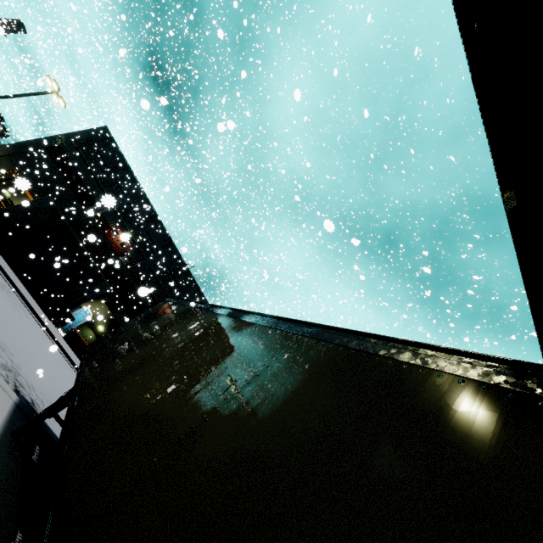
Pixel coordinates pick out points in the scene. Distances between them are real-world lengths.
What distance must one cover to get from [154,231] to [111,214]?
5.07 m

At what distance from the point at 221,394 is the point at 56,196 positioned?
3608 cm

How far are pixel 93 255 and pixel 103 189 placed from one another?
7.91m

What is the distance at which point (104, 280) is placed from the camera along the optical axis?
24.1 m

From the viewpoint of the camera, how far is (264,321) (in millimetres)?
3775

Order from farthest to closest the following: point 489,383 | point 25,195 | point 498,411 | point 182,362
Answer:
point 25,195 → point 182,362 → point 489,383 → point 498,411

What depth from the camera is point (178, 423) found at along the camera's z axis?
99.4 inches

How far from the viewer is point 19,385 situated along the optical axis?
771cm

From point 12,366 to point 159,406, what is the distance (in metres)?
8.47

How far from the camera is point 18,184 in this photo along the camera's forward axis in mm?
3133

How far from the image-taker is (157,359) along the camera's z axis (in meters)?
4.36

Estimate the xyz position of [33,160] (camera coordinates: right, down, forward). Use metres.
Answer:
(-24.80, -11.54, 28.30)

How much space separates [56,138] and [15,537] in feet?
123

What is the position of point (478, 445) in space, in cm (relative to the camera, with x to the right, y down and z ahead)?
(98, 83, 129)

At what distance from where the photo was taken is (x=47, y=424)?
7.69 m

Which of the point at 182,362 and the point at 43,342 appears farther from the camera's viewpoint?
the point at 43,342

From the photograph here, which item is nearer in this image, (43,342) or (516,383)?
(516,383)

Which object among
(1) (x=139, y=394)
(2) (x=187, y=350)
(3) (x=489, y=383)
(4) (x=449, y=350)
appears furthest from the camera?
(2) (x=187, y=350)

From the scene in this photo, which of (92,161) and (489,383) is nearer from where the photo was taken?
(489,383)

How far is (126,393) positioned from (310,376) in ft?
9.17

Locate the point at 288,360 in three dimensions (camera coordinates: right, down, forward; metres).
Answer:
(0.16, 0.87, 2.66)

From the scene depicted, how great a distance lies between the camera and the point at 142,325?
726 cm

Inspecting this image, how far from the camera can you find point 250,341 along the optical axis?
11.2 feet
